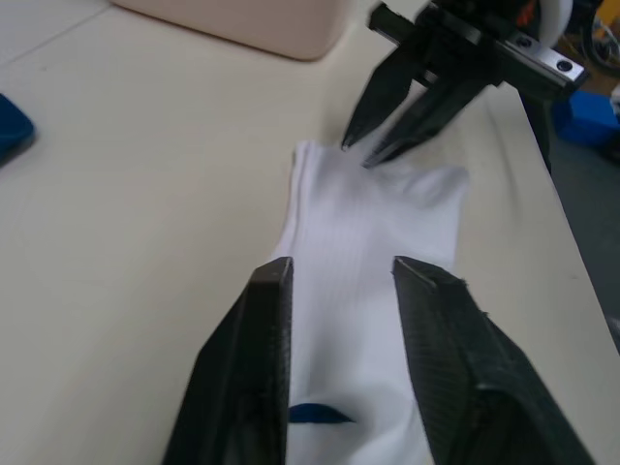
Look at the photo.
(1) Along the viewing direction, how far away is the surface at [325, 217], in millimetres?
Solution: 217
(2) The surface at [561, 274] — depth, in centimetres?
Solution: 21.4
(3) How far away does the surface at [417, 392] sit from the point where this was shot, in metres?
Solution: 0.079
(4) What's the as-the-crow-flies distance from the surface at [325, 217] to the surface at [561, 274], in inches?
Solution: 5.4
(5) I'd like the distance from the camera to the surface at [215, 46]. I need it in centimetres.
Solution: 34.3
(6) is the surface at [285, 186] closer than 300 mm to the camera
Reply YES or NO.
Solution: YES
